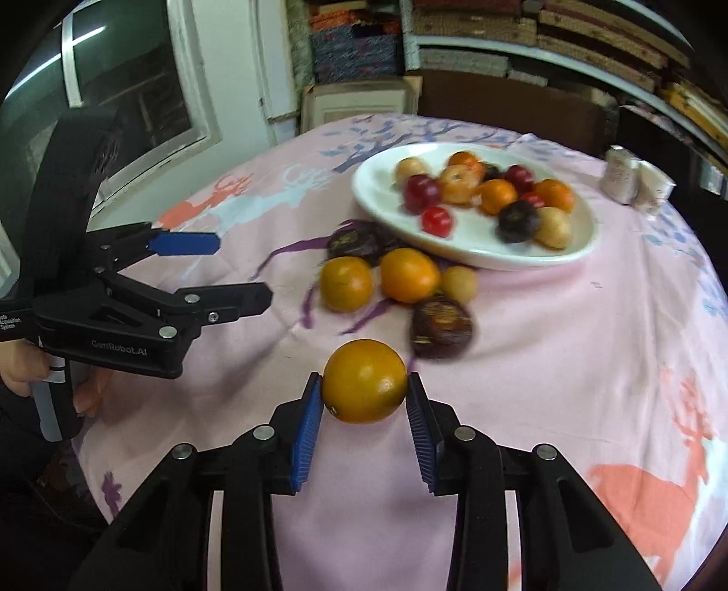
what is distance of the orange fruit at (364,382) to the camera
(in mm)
107 millimeters.
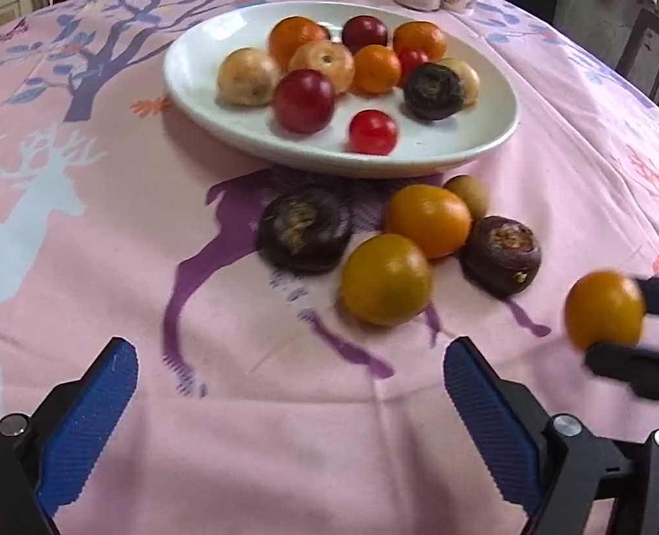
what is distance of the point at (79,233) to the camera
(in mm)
178 millimeters.
